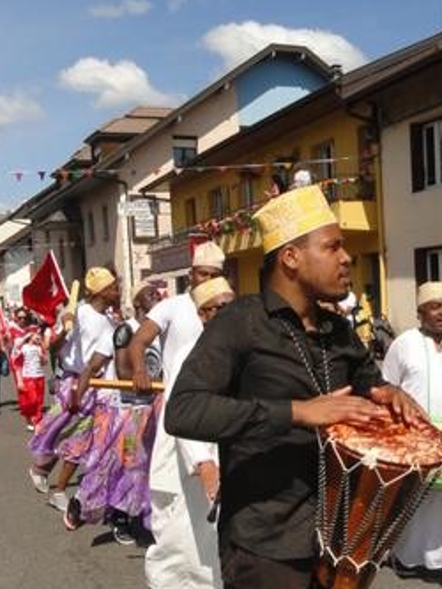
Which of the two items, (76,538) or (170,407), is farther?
(76,538)

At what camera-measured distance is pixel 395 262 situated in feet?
84.6

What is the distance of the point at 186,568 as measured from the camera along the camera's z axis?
202 inches

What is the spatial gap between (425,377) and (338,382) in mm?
3014

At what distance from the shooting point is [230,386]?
2884mm

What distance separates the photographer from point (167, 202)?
43523 millimetres

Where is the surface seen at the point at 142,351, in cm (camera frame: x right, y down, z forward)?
(-44, 33, 604)

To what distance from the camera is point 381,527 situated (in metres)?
2.75

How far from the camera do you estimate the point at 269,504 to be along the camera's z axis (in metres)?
2.83

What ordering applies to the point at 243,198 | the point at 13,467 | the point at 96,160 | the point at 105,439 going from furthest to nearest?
the point at 96,160, the point at 243,198, the point at 13,467, the point at 105,439

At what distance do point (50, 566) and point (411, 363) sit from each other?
2785 millimetres

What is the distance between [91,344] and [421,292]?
12.0 feet

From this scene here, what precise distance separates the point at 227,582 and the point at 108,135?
1946 inches

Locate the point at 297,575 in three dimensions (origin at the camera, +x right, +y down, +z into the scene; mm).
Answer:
(206, 766, 2801)

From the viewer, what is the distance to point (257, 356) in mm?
2873

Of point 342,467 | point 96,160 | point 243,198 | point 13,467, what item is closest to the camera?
point 342,467

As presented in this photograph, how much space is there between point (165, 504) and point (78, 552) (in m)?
2.22

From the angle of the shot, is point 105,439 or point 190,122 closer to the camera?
point 105,439

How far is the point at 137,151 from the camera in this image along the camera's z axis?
1776 inches

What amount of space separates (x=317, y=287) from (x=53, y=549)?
5074mm

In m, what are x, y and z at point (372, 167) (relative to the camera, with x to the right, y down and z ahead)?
(3.82, -3.19, 26.61)

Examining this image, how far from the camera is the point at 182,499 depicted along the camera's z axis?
17.0 ft
